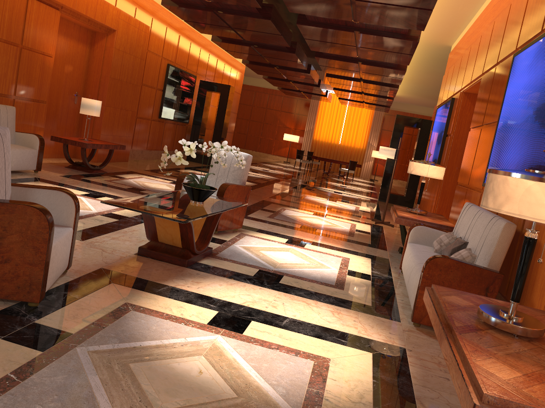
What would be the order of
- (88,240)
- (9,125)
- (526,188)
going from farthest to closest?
(9,125), (88,240), (526,188)

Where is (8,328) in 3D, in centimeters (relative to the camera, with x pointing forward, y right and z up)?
(244, -137, -74)

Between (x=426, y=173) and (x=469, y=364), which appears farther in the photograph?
(x=426, y=173)

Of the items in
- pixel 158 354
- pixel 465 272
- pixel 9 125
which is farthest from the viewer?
pixel 9 125

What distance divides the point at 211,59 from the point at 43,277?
1350 cm

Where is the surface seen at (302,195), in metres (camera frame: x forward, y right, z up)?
(11.08, 0.71, -0.25)

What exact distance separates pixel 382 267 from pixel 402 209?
4.02ft

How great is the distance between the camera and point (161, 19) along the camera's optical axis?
11604mm

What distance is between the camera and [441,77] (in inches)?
613

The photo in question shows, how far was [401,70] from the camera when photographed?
431 inches

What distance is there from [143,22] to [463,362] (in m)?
10.7

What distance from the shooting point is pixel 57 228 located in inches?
122

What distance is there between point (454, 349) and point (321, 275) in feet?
9.27

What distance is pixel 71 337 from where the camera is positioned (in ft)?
8.10

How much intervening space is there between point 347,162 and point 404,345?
17.4 metres

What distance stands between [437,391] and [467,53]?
7313 millimetres

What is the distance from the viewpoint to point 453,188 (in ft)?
27.7

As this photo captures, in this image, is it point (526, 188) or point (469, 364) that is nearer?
point (469, 364)

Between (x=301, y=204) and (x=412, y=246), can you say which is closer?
(x=412, y=246)

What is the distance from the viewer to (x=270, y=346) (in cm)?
281

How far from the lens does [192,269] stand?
3985 mm

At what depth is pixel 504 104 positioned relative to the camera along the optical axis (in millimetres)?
5025

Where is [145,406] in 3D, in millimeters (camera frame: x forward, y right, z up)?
(2013, -542, -945)
